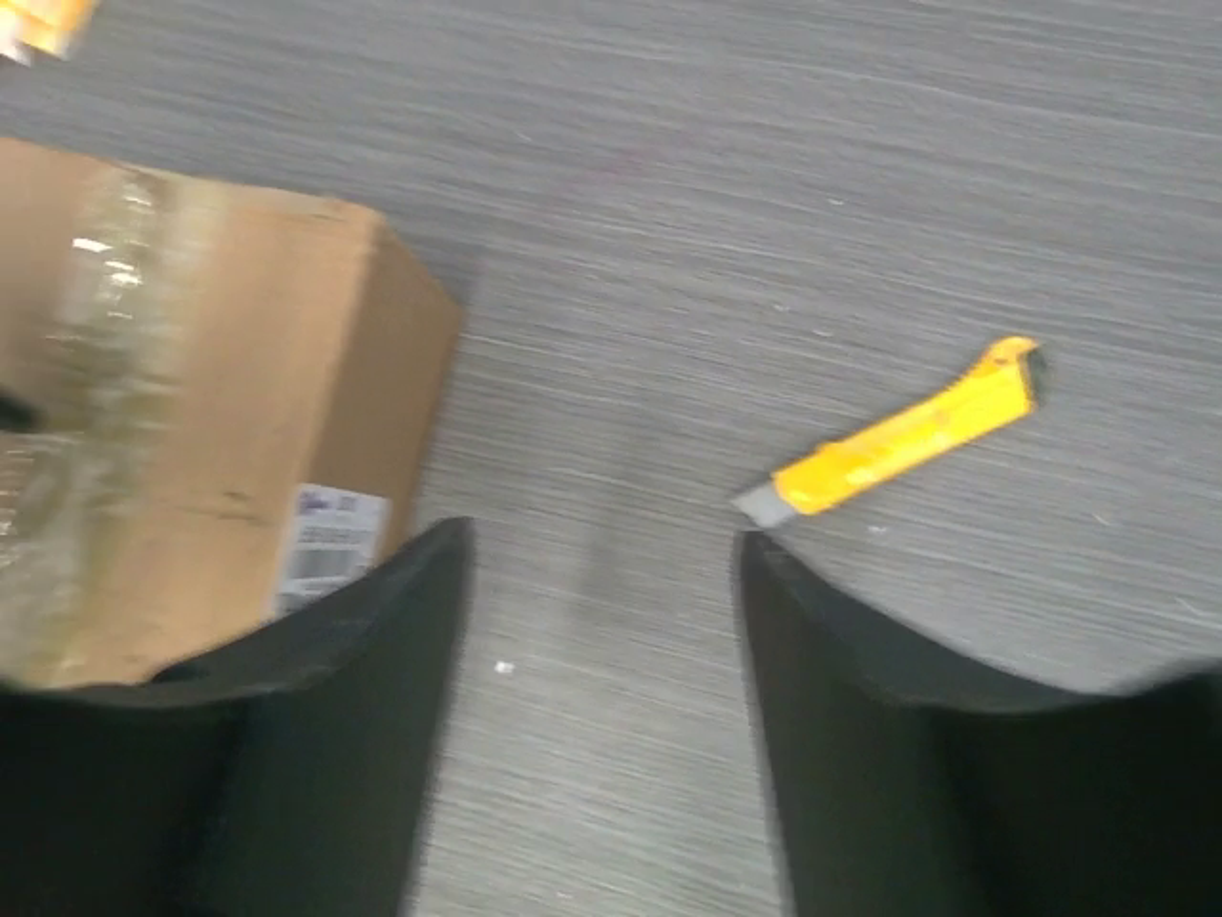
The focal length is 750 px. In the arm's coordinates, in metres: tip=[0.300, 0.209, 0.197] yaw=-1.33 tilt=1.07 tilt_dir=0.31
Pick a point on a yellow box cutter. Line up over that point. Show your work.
Yellow box cutter: at (999, 390)
Going straight down, the gripper lands at: (653, 578)
Error right in the image ≈ 0.150 m
Error up in the image ≈ 0.081 m
Image right, in the arm's axes = (cos(yaw), sin(yaw)) = (cos(-1.33), sin(-1.33)) = (0.238, -0.971)
Image up, in the arm's axes = (-sin(yaw), cos(yaw)) = (0.971, 0.238)
Move = error right * image right + error up * image up = 0.150 * (0.238, -0.971) + 0.081 * (0.971, 0.238) = (0.114, -0.126) m
New position = tip + move = (0.300, 0.209) + (0.114, -0.126) = (0.414, 0.083) m
Distance to move = sqrt(0.114^2 + (-0.126)^2) = 0.170 m
Already lined up (within 0.02 m)? 0.170 >= 0.02, so no
